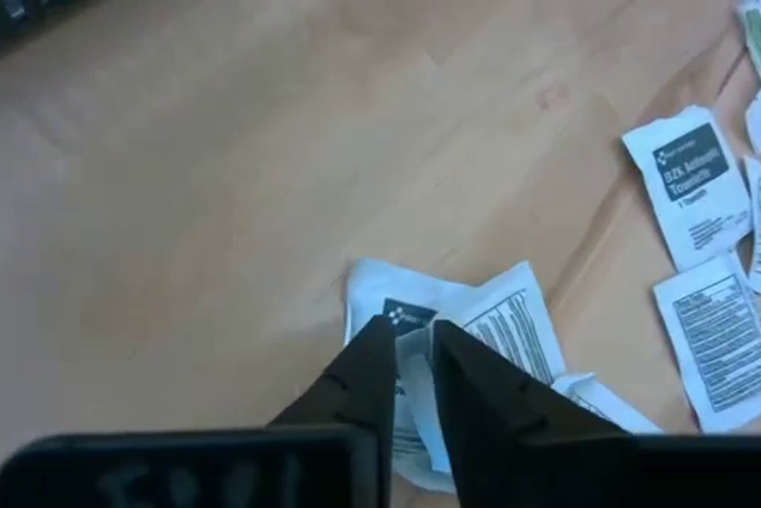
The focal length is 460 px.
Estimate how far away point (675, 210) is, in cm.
16.6
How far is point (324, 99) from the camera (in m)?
0.128
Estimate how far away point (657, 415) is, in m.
0.151
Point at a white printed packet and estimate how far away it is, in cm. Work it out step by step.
Location: (678, 148)
Edges: (666, 119), (721, 252)
Apparent size = sqrt((721 - 666)^2 + (252 - 119)^2) = 144 px
True size: about 5.4 cm
Distance from the camera = focal length * true size / apparent size = 460 * 5.4 / 144 = 17.2 cm
